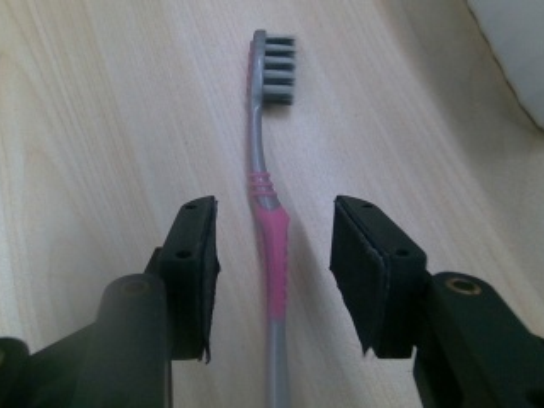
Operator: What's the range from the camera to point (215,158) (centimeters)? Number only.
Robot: 14.1
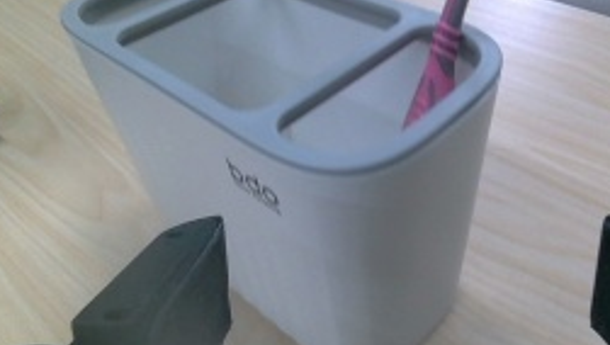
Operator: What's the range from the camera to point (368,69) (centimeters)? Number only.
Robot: 15.6
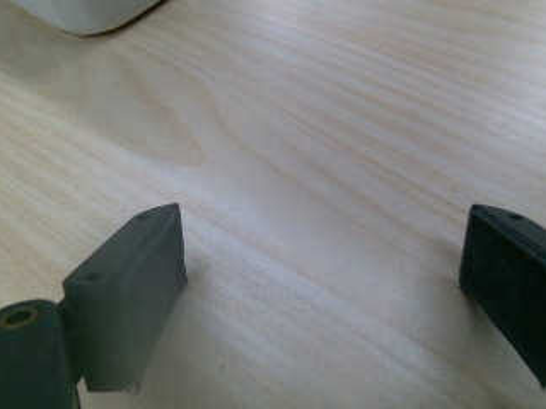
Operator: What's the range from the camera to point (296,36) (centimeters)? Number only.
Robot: 15.2
